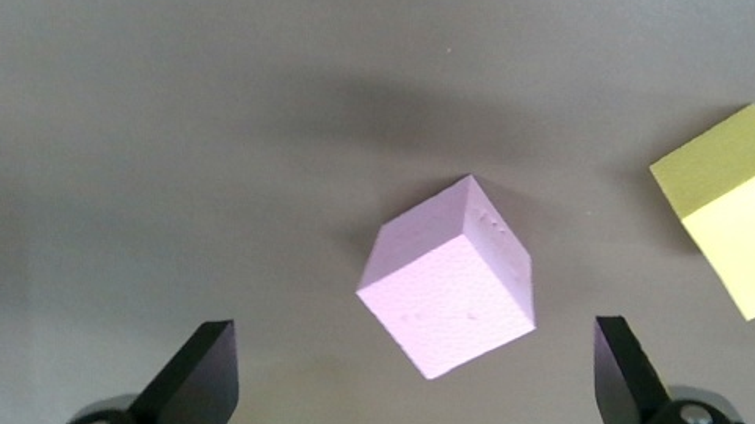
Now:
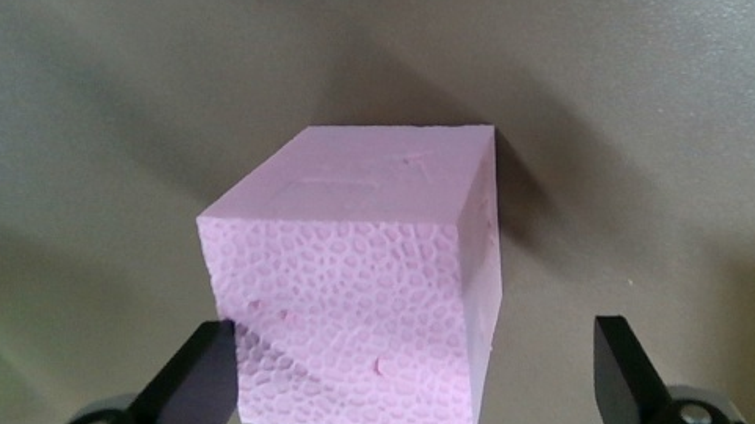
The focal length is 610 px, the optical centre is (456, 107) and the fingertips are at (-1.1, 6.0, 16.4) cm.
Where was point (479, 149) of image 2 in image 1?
[467, 194]
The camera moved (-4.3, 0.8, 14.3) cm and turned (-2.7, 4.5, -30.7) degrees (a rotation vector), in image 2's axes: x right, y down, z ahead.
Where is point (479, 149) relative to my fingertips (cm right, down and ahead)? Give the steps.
Match in image 1: (467, 194)
Lens distortion: small
Without the rotation = (467, 194) rotated by (2.7, -4.5, 30.7) degrees = (383, 147)
Disparity in x = 383 - 479 = -96 px
Pixels from centre = 383 - 456 = -73 px
Depth = (focal length · move right - pixels from centre · move ahead) / disparity = (610 · (-4.3) - (-73) · 14.3) / (-96) = (-2623 - (-1043.9)) / (-96) = -1579.1 / (-96) = 16.4 cm
Right of the camera = (x - centre x) · depth / focal length = (479 - 456) · 16.4 / 610 = 0.6 cm
Down from the camera = (y - centre y) · depth / focal length = (149 - 107) · 16.4 / 610 = 1.1 cm
Offset = (right, down, depth) - fingertips = (0.6, 1.1, 16.4) - (-1.1, 6.0, 16.4) = (1.7, -4.9, 0.0) cm
If I closed now, would that point be between the fingertips? no
